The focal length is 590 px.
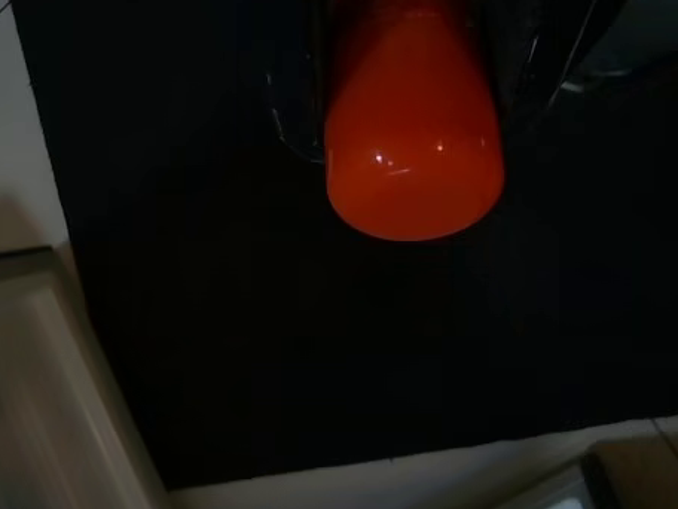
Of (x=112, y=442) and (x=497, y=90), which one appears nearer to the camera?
(x=497, y=90)

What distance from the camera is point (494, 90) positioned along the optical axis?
78mm

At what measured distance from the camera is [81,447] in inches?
25.33

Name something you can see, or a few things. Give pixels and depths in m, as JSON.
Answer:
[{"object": "orange bottle", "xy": [414, 134], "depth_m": 0.070}]

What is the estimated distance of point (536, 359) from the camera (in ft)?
2.08

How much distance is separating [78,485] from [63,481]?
2.5 cm

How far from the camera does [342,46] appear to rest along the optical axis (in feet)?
0.26

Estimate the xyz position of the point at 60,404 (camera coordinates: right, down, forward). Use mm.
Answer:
(-296, 158, 638)

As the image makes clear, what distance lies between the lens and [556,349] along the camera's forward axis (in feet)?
2.06

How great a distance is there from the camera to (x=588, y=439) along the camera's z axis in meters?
0.63

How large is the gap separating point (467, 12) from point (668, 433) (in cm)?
65.8

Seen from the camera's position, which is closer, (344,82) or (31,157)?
(344,82)

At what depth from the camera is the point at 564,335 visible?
24.53 inches

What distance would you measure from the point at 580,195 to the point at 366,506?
16.77 inches

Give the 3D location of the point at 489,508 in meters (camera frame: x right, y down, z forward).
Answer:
(0.166, 0.278, 0.659)

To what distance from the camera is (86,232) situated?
74.3 cm
